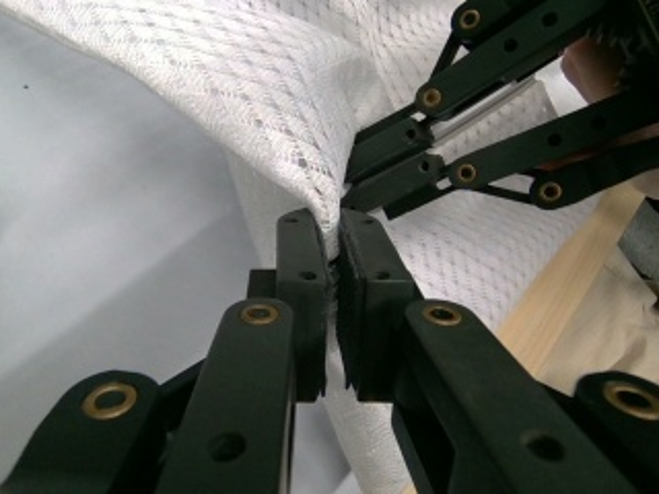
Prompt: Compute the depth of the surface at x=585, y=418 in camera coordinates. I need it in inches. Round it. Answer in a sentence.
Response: The z-distance from the camera to the surface at x=585, y=418 is 2 inches.

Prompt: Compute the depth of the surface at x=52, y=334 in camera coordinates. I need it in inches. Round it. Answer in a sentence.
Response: The z-distance from the camera to the surface at x=52, y=334 is 5 inches.

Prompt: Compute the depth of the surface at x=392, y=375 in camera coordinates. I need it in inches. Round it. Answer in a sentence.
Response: The z-distance from the camera to the surface at x=392, y=375 is 3 inches.

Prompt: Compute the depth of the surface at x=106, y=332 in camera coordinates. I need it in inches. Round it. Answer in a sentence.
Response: The z-distance from the camera to the surface at x=106, y=332 is 5 inches.

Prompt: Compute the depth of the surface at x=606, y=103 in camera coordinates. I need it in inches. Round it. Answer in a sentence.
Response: The z-distance from the camera to the surface at x=606, y=103 is 4 inches.

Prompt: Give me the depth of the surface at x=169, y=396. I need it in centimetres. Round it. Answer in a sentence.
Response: In camera coordinates, the surface at x=169, y=396 has a depth of 6 centimetres.

